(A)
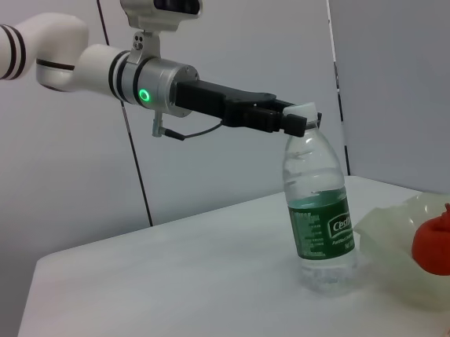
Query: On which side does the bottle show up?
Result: Right
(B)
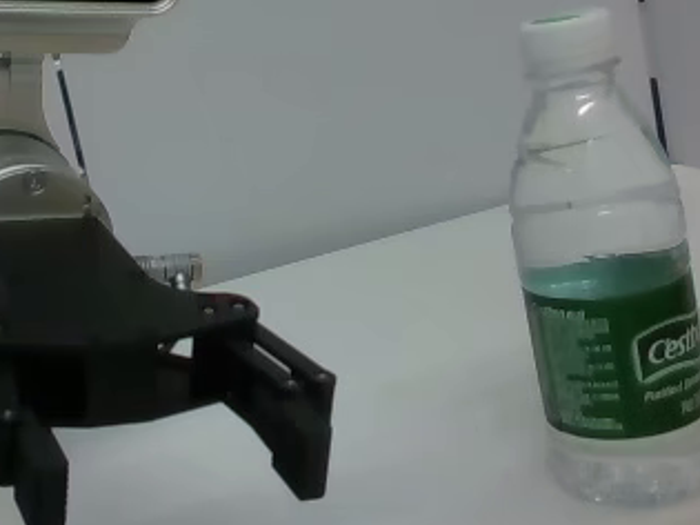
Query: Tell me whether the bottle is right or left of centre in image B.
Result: Right
